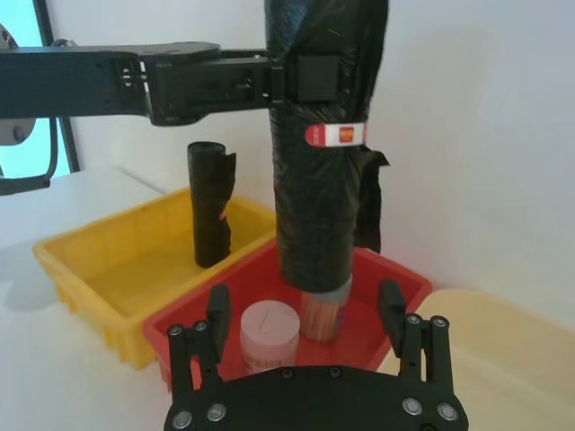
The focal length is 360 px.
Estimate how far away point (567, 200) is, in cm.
30.2
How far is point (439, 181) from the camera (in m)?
0.359
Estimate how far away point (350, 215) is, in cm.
18.5
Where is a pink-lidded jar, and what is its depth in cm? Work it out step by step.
Position in the image: (270, 322)
Edges: (241, 337), (298, 337)
Apparent span = 298 - 241 = 57 px
True span ≈ 4.7 cm
Distance = focal length × true span / apparent span = 360 × 4.7 / 57 = 29.7 cm
